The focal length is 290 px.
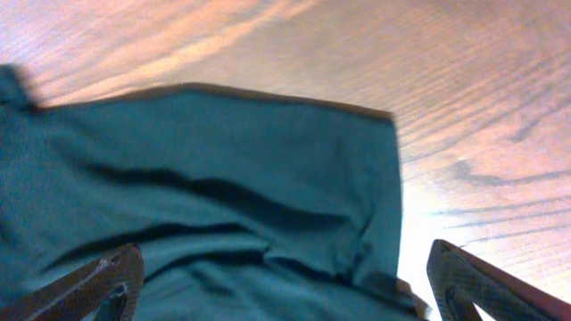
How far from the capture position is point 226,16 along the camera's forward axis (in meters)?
0.27

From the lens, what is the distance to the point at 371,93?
262 mm

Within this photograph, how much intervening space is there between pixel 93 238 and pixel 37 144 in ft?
0.43

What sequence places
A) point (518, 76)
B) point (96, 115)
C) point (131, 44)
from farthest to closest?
point (96, 115)
point (131, 44)
point (518, 76)

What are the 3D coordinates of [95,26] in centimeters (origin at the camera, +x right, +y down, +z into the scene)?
(-19.5, -13.8, 29.8)

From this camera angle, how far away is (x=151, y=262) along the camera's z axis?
34.7 centimetres

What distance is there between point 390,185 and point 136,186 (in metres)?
0.27

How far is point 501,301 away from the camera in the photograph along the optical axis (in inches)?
2.50

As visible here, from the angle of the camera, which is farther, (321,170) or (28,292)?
(28,292)

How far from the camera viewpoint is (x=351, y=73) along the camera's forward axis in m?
0.26

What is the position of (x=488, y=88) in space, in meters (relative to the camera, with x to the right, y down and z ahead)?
(0.174, -0.060, 0.243)

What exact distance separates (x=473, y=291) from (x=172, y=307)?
1.222ft

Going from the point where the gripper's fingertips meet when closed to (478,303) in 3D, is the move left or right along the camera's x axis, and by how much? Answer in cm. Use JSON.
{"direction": "right", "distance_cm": 4.8}

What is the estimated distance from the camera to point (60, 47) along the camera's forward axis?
0.31 m

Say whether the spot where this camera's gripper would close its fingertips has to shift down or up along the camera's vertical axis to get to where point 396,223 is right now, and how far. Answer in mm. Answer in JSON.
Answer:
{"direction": "down", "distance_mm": 29}

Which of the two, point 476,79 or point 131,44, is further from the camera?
point 131,44

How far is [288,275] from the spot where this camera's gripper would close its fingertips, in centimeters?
24.2

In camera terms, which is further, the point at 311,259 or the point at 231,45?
the point at 311,259

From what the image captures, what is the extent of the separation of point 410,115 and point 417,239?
123mm

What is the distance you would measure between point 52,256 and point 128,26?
1.027ft

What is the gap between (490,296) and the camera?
2.62 inches

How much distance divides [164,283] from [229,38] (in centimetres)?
29.2

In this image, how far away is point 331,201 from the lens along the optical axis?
0.957 feet

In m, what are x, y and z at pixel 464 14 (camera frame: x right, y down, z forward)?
(0.148, -0.118, 0.233)

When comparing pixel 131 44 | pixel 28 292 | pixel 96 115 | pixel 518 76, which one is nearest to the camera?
pixel 518 76

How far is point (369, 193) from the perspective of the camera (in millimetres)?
284

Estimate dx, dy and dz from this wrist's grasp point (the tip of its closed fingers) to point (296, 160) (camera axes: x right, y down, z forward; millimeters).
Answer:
(14, -33, 194)
